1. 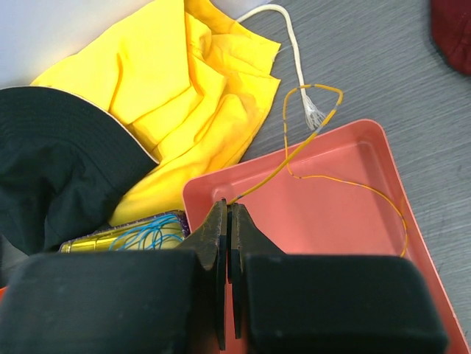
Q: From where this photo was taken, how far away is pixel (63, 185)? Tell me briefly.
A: It's about 33.6 cm away.
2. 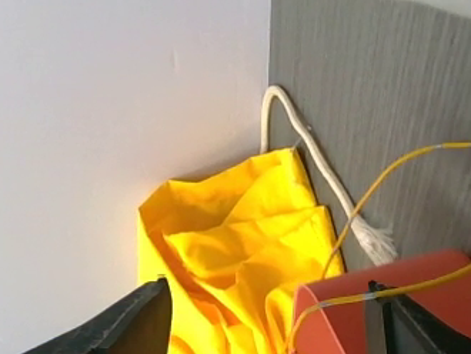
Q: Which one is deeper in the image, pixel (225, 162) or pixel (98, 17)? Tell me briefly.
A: Pixel (225, 162), by depth.
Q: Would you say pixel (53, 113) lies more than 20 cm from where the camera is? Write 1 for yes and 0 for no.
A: 1
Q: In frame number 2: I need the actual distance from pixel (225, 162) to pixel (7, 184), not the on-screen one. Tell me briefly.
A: Around 13.7 cm, point to point.
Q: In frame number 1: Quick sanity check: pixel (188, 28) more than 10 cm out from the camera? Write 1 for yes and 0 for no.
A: 1
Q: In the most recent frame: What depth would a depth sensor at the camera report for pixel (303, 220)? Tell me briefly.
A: That's 31.3 cm.
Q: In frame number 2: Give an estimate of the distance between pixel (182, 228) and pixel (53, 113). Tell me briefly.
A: roughly 10.3 cm
